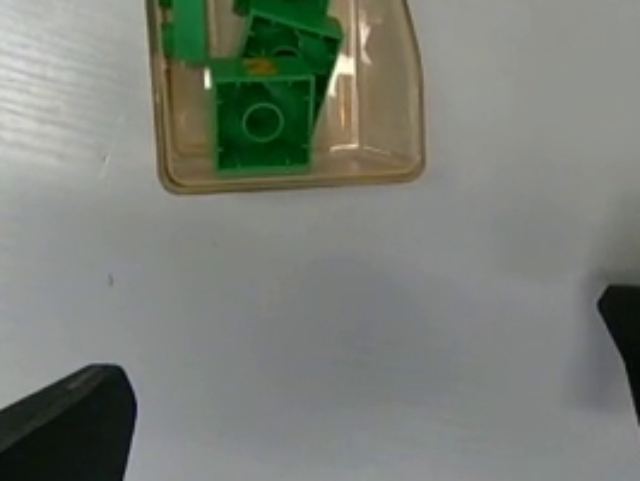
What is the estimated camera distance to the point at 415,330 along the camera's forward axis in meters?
0.368

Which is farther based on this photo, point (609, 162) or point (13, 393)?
point (609, 162)

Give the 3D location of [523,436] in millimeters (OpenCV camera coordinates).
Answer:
(85, 82, 383)

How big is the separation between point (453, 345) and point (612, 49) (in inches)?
5.26

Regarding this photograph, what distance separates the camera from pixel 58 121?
13.06 inches

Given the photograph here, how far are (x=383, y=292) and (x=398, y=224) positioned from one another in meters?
0.026

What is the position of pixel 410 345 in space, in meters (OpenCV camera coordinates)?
(0.036, 0.041, 0.368)

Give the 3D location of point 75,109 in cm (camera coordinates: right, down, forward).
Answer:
(-8.2, -4.4, 33.2)

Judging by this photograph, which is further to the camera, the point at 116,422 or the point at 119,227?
the point at 119,227

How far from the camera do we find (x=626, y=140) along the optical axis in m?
0.376

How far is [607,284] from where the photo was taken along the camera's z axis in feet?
1.151

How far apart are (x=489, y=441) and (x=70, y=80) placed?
211 millimetres

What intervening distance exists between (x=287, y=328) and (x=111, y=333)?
2.49 inches

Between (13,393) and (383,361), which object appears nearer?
(13,393)

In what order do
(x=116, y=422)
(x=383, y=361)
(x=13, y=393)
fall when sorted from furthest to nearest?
(x=383, y=361), (x=13, y=393), (x=116, y=422)

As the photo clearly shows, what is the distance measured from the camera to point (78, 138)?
334 millimetres

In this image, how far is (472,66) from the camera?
359mm

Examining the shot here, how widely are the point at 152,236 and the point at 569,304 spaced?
16.7cm

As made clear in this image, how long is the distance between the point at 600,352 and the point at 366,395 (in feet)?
0.333

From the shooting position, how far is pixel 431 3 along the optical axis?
353 mm

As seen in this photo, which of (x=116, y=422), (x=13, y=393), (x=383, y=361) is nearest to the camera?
(x=116, y=422)

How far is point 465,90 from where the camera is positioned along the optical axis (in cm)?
36.0

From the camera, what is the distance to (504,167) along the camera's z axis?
0.367 meters
